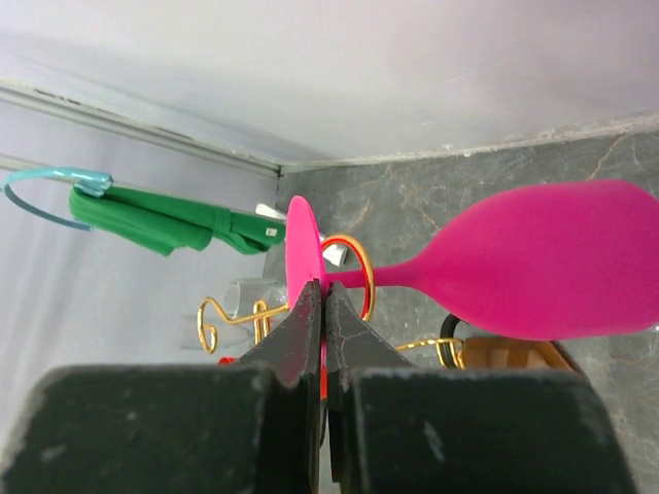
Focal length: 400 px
How far does the camera sit from the spot at <194, 39>? 346 mm.
Please tell me the depth of the bowl @ <547, 262> as seen from the camera. 167 mm.
Is it more than 310 mm from the camera to the stem @ <396, 274>? No.
What's the difference between how far the spot at <440, 155> is and how far the spot at <379, 105> is from the camera? 114 mm.
In this picture, how far from the camera is the spot at <513, 359>? 386 mm.
